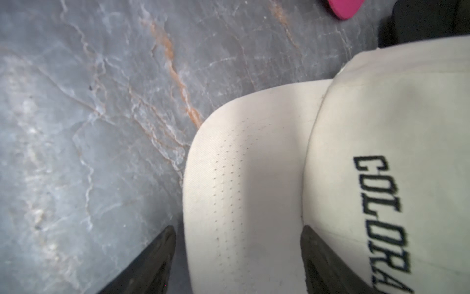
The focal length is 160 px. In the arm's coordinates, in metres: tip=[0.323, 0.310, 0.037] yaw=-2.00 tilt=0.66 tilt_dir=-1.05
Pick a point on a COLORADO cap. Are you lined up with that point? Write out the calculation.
COLORADO cap: pixel (381, 153)
Where the gripper would land if lowered straight down: (228, 227)
Offset right in the picture ~ 0.068 m
Offset up in the picture ~ 0.046 m
Picture right, in the arm's axes = (cos(yaw), sin(yaw)) = (cos(-2.00), sin(-2.00)) = (-0.416, -0.909)
Picture up, in the arm's axes = (-sin(yaw), cos(yaw)) = (0.909, -0.416)
Move = offset right * picture right + offset up * picture up = 0.068 * (-0.416, -0.909) + 0.046 * (0.909, -0.416) = (0.014, -0.081) m
Target = tip + move = (0.323, 0.310) + (0.014, -0.081) = (0.337, 0.229) m
Length of the move = sqrt(0.014**2 + (-0.081)**2) = 0.082 m
Lined up (within 0.02 m)? 0.082 >= 0.02, so no
